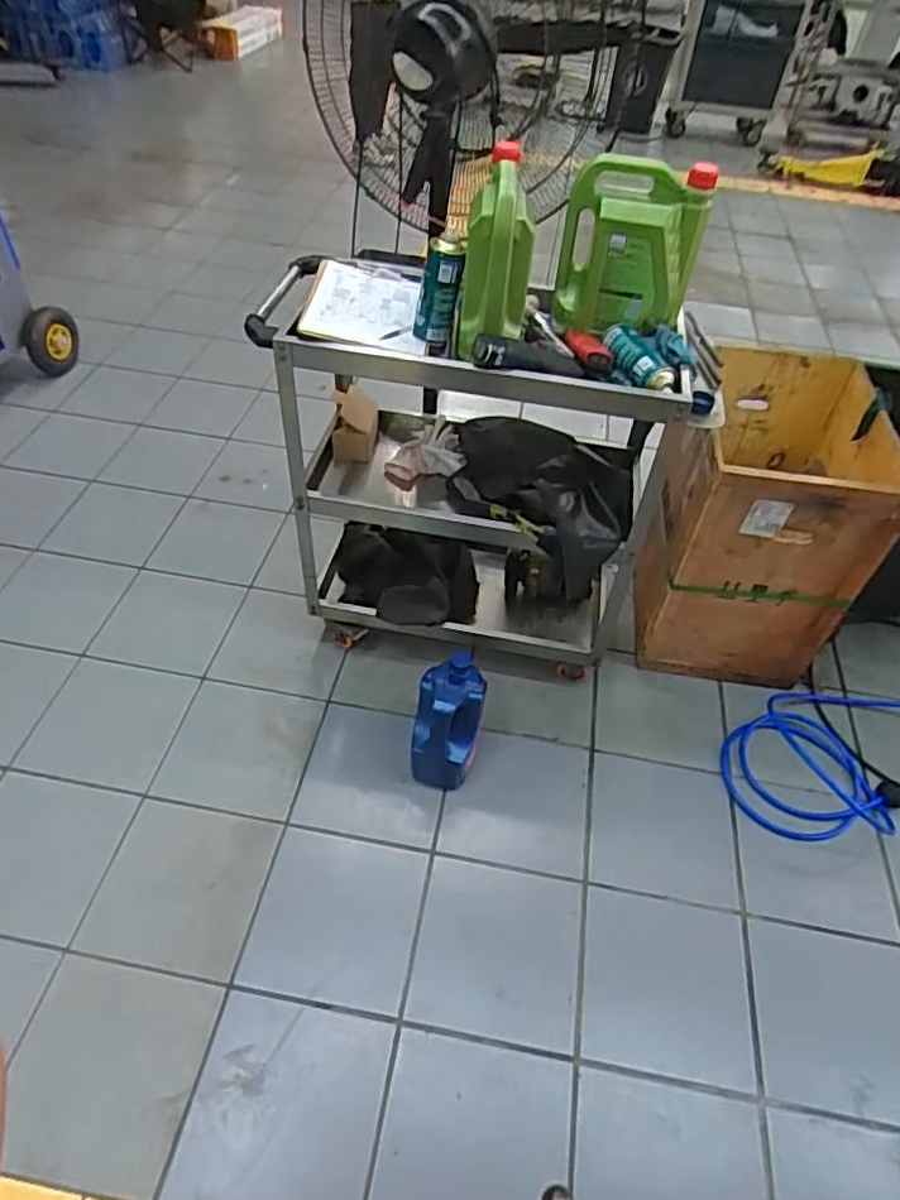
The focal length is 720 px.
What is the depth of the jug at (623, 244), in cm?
124.3
